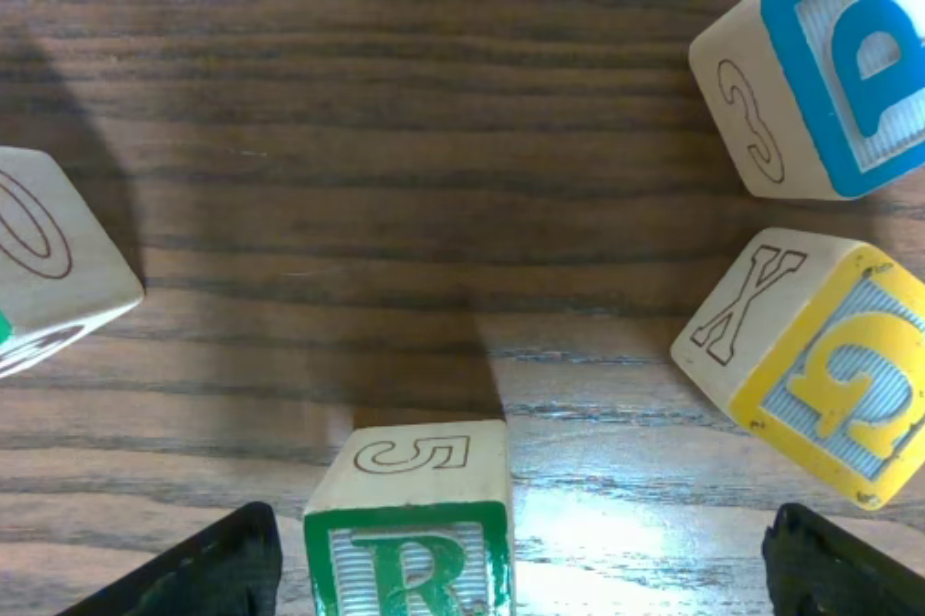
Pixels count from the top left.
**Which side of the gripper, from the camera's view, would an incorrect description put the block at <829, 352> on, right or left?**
left

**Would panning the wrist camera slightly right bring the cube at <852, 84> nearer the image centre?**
yes

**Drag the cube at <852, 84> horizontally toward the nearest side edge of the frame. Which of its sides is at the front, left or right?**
right

